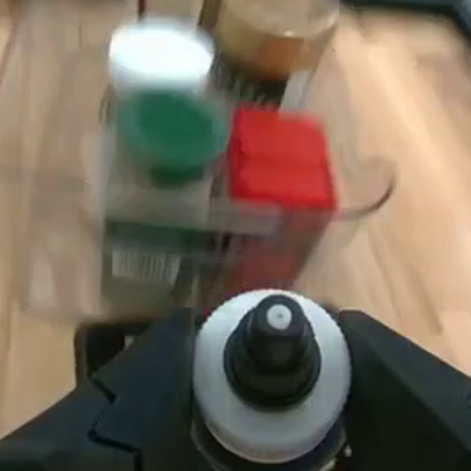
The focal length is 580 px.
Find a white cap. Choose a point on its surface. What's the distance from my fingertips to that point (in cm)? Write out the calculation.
Where the fingertips would meet: pixel (277, 331), depth ~ 10.9 cm
White cap: pixel (160, 50), depth ~ 24.8 cm
Forward = object depth - fingertip depth = 24.8 - 10.9 = 13.9 cm
Right of the fingertips ~ -3.6 cm
Down from the fingertips ~ -9.7 cm
Total distance = sqrt(forward**2 + right**2 + down**2) = sqrt(13.9**2 + (-3.6)**2 + (-9.7)**2) = 17.3 cm
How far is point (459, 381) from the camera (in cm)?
7.5
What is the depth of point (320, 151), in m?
0.268
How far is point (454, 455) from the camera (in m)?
0.062
